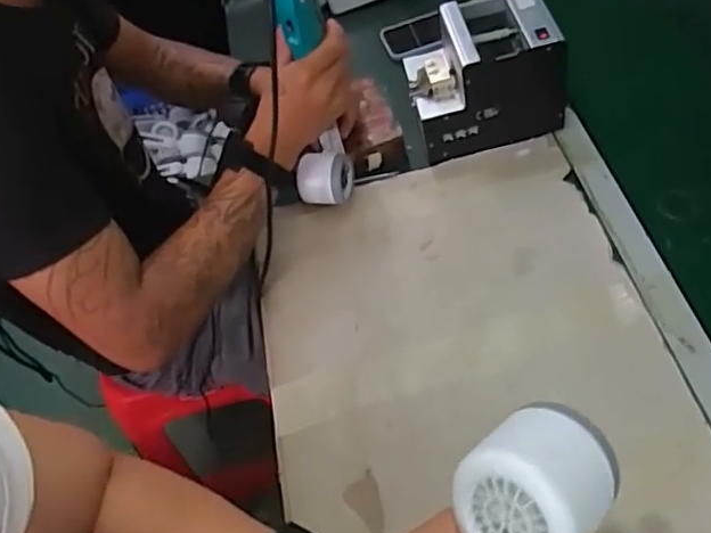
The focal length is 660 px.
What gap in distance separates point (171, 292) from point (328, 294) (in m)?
0.177

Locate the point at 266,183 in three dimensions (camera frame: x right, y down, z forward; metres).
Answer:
(-0.093, -0.089, 0.720)

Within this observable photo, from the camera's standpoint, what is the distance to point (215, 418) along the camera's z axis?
1.078 m

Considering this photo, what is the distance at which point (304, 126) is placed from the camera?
2.268 feet

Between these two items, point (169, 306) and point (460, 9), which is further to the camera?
point (460, 9)

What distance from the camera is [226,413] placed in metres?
1.074

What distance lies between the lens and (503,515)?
271 mm

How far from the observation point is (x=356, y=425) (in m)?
0.680

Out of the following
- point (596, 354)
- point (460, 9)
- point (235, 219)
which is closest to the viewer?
point (596, 354)

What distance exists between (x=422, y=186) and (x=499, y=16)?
8.94 inches

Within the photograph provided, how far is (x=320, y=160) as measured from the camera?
2.535ft

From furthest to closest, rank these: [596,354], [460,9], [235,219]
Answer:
[460,9]
[235,219]
[596,354]

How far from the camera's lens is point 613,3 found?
1031 millimetres

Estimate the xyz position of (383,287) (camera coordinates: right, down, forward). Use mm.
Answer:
(34, 24, 758)

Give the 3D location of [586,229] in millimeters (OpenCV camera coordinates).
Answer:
(261, -42, 718)

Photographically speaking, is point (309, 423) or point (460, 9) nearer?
point (309, 423)

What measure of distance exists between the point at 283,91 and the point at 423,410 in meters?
0.352

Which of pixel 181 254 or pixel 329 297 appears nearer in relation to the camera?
pixel 181 254

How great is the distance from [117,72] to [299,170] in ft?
1.012

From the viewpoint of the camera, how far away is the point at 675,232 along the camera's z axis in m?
0.713

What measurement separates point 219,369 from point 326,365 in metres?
0.253

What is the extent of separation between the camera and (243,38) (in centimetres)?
102.8

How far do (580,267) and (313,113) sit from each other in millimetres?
326
